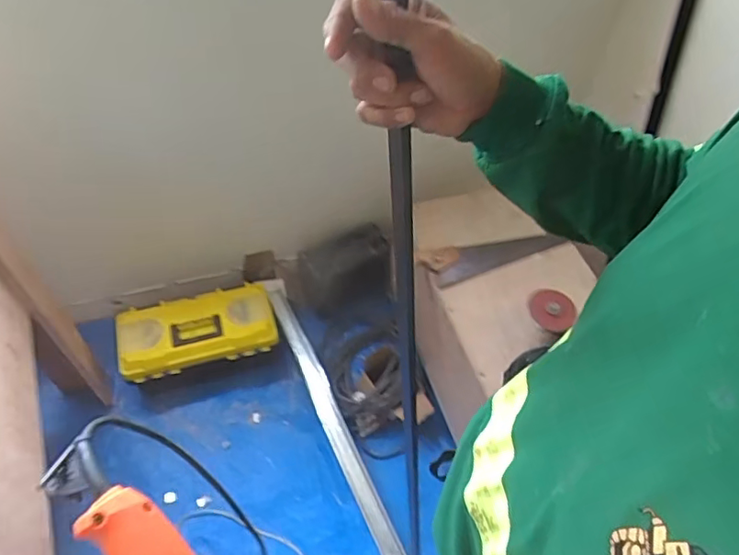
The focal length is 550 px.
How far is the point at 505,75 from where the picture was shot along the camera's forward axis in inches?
16.31

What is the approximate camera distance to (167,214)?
156.0 cm

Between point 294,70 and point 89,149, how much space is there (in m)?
0.534

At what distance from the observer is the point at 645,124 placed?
1.244 metres

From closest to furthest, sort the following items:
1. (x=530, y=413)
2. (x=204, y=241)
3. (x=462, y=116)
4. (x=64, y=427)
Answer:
(x=530, y=413) < (x=462, y=116) < (x=64, y=427) < (x=204, y=241)

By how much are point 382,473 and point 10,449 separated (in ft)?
2.732

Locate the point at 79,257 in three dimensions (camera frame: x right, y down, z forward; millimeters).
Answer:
(-797, -54, 1510)

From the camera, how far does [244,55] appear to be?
1.181 m

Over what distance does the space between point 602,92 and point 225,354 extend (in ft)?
3.778

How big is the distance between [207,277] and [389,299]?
0.555m

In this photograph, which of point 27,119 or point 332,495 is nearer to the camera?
point 27,119

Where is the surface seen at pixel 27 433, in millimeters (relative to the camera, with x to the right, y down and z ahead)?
(-569, 258, 913)

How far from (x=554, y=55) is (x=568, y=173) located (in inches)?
38.16

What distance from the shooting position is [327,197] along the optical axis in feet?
5.576

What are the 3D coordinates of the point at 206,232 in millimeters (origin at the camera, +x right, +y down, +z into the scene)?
(-493, -134, 1658)

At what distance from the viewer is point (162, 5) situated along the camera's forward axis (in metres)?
1.010

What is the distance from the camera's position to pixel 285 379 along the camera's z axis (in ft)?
5.060

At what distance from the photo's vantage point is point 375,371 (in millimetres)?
1468

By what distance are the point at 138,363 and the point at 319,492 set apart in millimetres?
561

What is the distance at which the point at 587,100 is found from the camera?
1.354 metres

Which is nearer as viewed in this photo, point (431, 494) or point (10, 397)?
point (10, 397)

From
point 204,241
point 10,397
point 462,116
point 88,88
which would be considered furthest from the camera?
point 204,241
